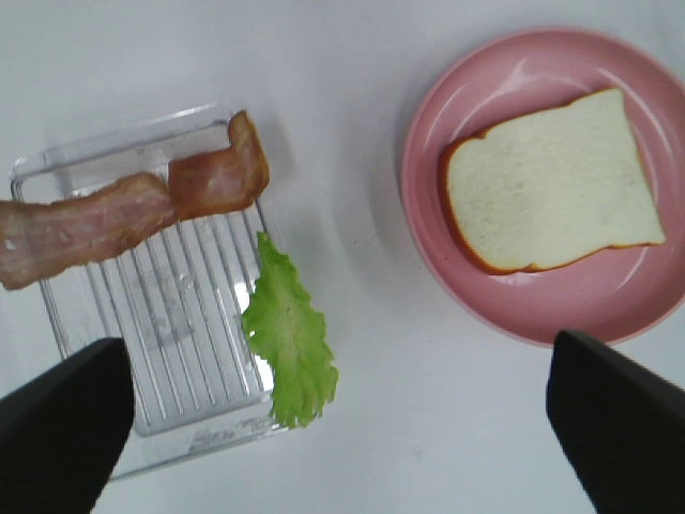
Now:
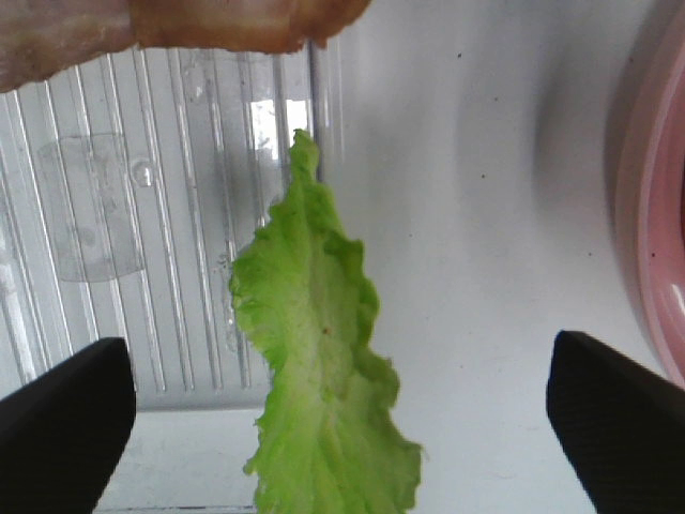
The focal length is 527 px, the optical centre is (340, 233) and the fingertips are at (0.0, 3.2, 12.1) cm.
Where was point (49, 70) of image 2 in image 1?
[136, 242]
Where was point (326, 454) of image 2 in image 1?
[301, 364]
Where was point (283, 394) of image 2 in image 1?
[279, 367]
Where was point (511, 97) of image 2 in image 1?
[355, 204]
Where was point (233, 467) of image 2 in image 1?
[263, 419]
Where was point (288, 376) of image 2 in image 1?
[281, 360]
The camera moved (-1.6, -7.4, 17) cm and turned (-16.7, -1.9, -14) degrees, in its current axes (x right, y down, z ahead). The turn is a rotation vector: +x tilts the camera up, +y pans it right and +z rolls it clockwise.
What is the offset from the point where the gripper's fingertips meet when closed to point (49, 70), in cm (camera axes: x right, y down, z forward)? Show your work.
In image 1: (136, 242)
Lens distortion: small
Without the rotation = (136, 242) rotated by (16.7, 1.9, 14) degrees = (169, 36)
Shift in x = 169 − 49 = 120 px
Pixels from centre = 169 − 340 = -171 px
Depth = (focal length × move right − pixels from centre × move ahead) ÷ shift = (527 × (-1.6) − (-171) × 17) ÷ 120 = (-843.2 − (-2907)) ÷ 120 = 2063.8 ÷ 120 = 17.2 cm
Right of the camera = (x − centre x) × depth ÷ focal length = (49 − 340) × 17.2 ÷ 527 = -9.5 cm
Down from the camera = (y − centre y) × depth ÷ focal length = (70 − 233) × 17.2 ÷ 527 = -5.3 cm
Offset = (right, down, depth) − fingertips = (-9.5, -5.3, 17.2) − (0.0, 3.2, 12.1) = (-9.5, -8.5, 5.1) cm
Between the fingers? no
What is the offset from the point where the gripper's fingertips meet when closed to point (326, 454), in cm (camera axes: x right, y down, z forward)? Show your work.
In image 1: (301, 364)
Lens distortion: small
Without the rotation = (301, 364) rotated by (16.7, 1.9, 14) degrees = (308, 198)
Shift in y = 198 − 454 = -256 px
Pixels from centre = 198 − 233 = -35 px
Depth = (focal length × move down − pixels from centre × move ahead) ÷ shift = (527 × (-7.4) − (-35) × 17) ÷ (-256) = (-3899.8 − (-595)) ÷ (-256) = -3304.8 ÷ (-256) = 12.9 cm
Right of the camera = (x − centre x) × depth ÷ focal length = (326 − 340) × 12.9 ÷ 527 = -0.3 cm
Down from the camera = (y − centre y) × depth ÷ focal length = (454 − 233) × 12.9 ÷ 527 = 5.4 cm
Offset = (right, down, depth) − fingertips = (-0.3, 5.4, 12.9) − (0.0, 3.2, 12.1) = (-0.3, 2.2, 0.8) cm
Between the fingers? no
